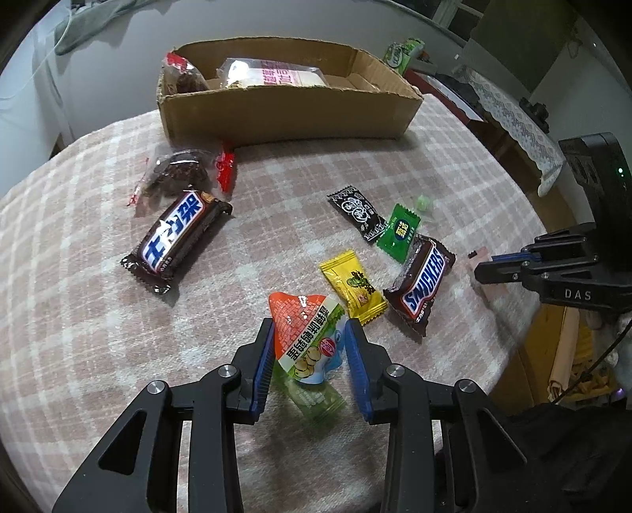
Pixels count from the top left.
- Find out if the brown bar at [425, 285] is farther than 6 cm from the camera
- Yes.
- Is the pink-labelled bag at [273, 75] out past 9 cm from the camera?
- Yes.
- How far is the cardboard box at [284, 115] away from the pink-labelled bag at [273, 75]? Roughly is fine.
- About 6 cm.
- What's the z-distance of pixel [310, 407] from the camera? Roughly is fine.
- About 12 cm.
- Distance from pixel [410, 108] to pixel [310, 407]? Roughly is fine.
- About 27 cm.
